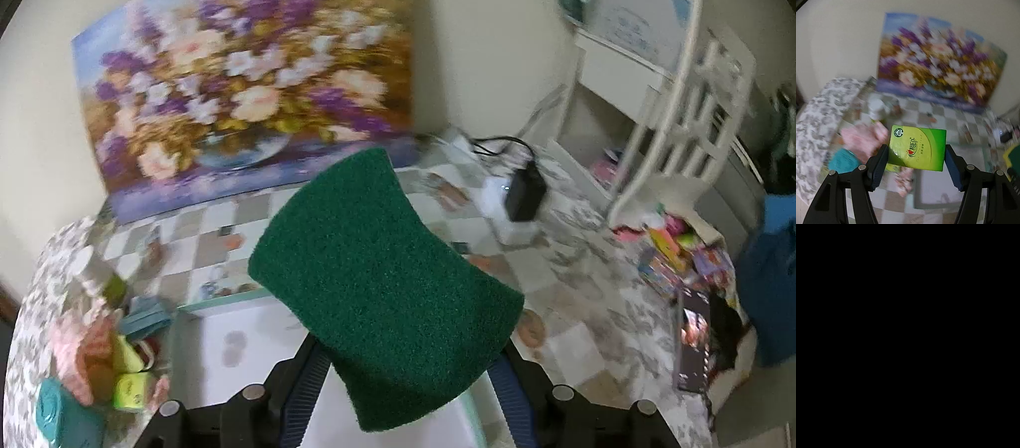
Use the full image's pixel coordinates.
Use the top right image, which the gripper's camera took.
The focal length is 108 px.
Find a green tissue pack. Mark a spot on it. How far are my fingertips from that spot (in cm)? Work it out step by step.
Where the fingertips would meet: at (915, 146), depth ≈ 13.1 cm
Green tissue pack: at (918, 148), depth ≈ 10.4 cm
Ahead = object depth − fingertip depth = 10.4 − 13.1 = -2.7 cm
Right of the fingertips ≈ 0.4 cm
Down from the fingertips ≈ -0.5 cm
Distance = √(ahead² + right² + down²) = √((-2.7)² + 0.4² + (-0.5)²) = 2.8 cm
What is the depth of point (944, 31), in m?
0.31
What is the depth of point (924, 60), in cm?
40.2
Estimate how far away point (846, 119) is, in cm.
36.0
